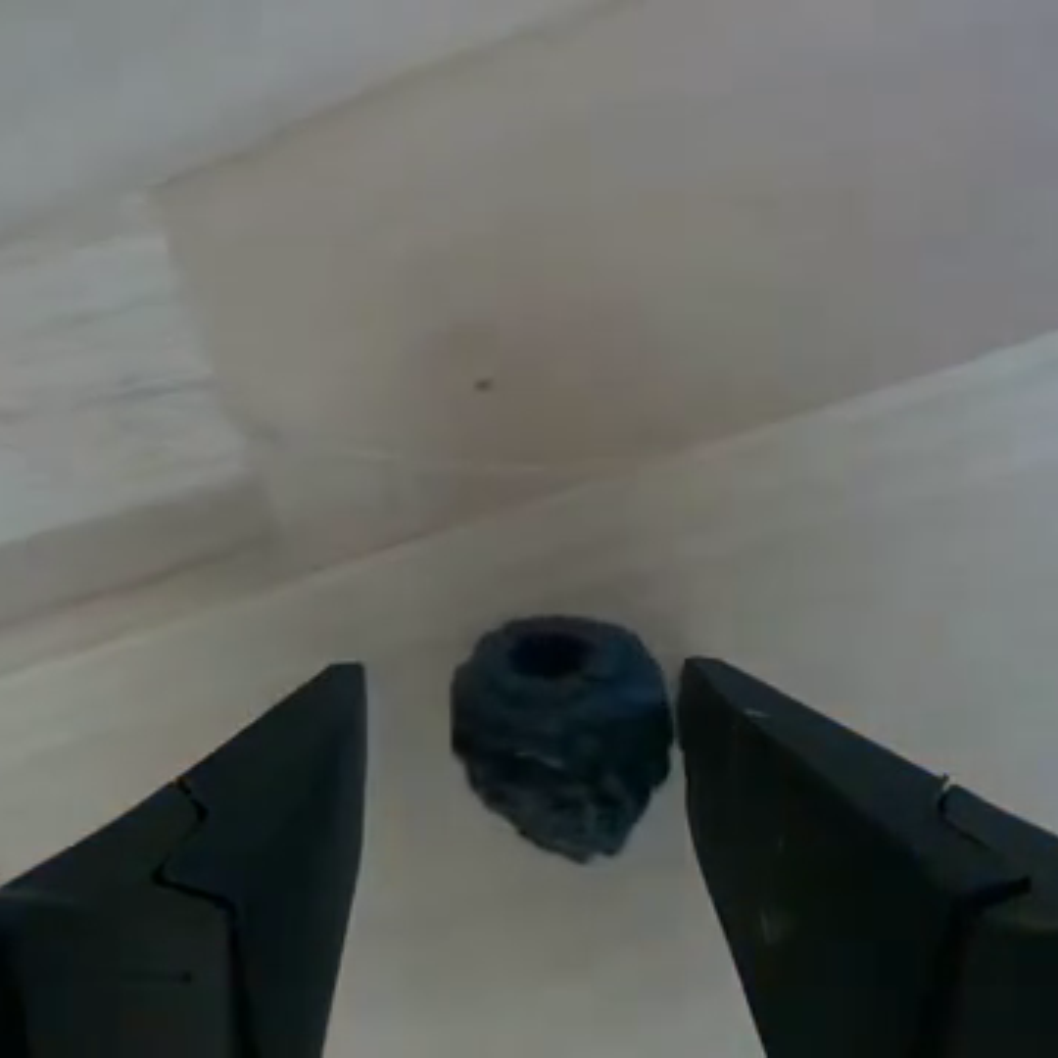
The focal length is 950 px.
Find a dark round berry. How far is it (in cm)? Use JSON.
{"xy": [556, 730], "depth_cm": 10.0}
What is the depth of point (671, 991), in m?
0.125
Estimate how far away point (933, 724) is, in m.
0.116
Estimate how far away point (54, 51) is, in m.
0.107
